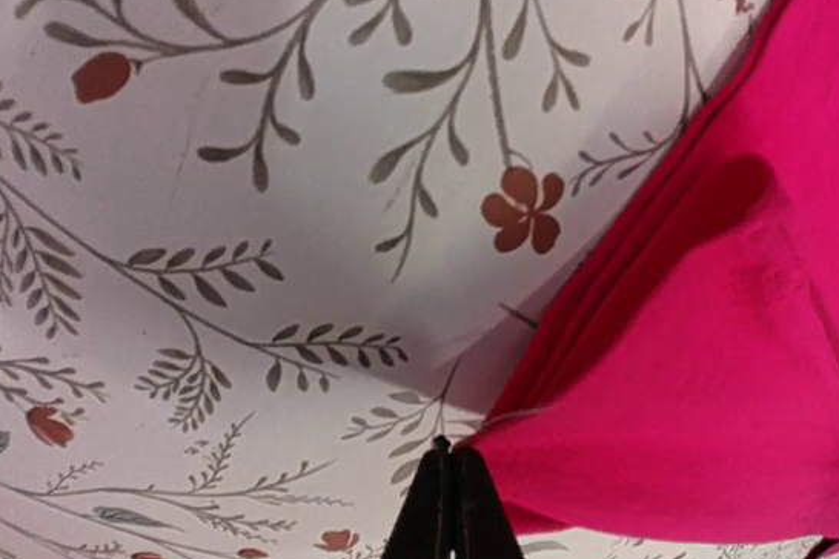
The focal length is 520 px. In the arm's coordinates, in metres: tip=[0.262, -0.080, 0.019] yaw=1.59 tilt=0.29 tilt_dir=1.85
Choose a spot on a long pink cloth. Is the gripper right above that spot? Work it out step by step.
Long pink cloth: pixel (733, 377)
Going straight down, the gripper lands at: (427, 405)
Error right in the picture ≈ 0.089 m
Error up in the picture ≈ -0.014 m, after correcting for the viewing angle (in raw pixels, the point is above the landing spot)
Picture right, in the arm's axes = (cos(yaw), sin(yaw)) = (cos(1.59), sin(1.59)) = (-0.019, 1.000)
Picture up, in the arm's axes = (-sin(yaw), cos(yaw)) = (-1.000, -0.019)
Move = error right · picture right + error up · picture up = 0.089 · (-0.019, 1.000) + (-0.014) · (-1.000, -0.019) = (0.012, 0.089) m
Goal = tip + move = (0.262, -0.080) + (0.012, 0.089) = (0.274, 0.009) m
Distance to move = √(0.012² + 0.089²) = 0.090 m
Lined up (within 0.02 m)? 0.090 ≥ 0.02, so no
